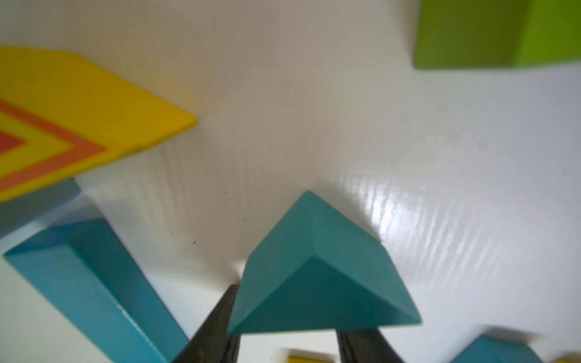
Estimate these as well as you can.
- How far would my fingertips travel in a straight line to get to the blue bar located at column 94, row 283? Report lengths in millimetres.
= 78
